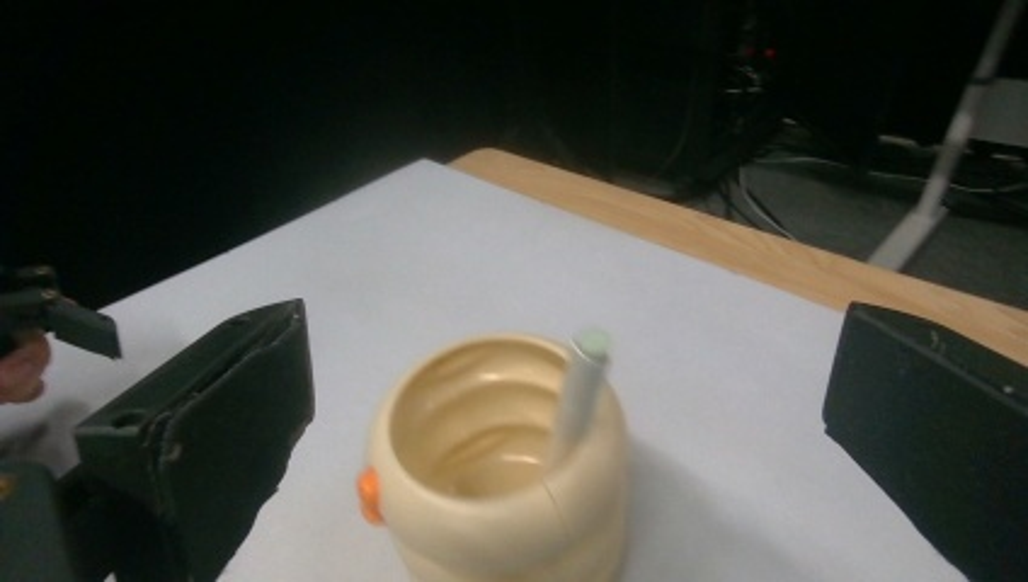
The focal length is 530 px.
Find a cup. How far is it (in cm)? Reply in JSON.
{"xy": [490, 515], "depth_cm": 17.1}
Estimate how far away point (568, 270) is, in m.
0.43
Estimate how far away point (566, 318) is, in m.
0.39
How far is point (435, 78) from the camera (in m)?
1.30
